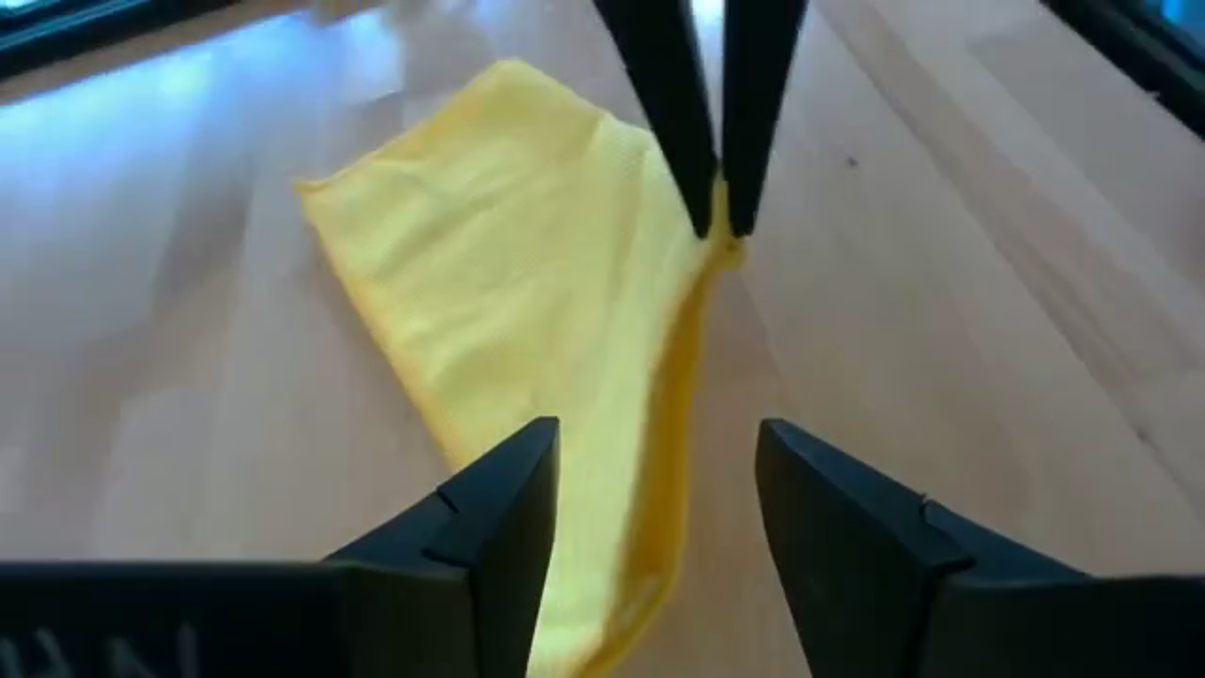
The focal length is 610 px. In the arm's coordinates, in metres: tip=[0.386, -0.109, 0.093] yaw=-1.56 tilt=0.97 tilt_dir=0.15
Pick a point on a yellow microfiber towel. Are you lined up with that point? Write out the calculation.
Yellow microfiber towel: at (509, 283)
Going straight down, the gripper lands at: (707, 585)
Offset right in the image ≈ -0.073 m
Offset up in the image ≈ 0.126 m
Image right, in the arm's axes = (cos(yaw), sin(yaw)) = (cos(-1.56), sin(-1.56)) = (0.011, -1.000)
Image up, in the arm's axes = (-sin(yaw), cos(yaw)) = (1.000, 0.011)
Move = offset right · image right + offset up · image up = -0.073 · (0.011, -1.000) + 0.126 · (1.000, 0.011) = (0.125, 0.074) m
New position = tip + move = (0.386, -0.109) + (0.125, 0.074) = (0.511, -0.035) m
Length of the move = √(0.125² + 0.074²) = 0.145 m
Lined up (within 0.02 m)? 0.145 ≥ 0.02, so no
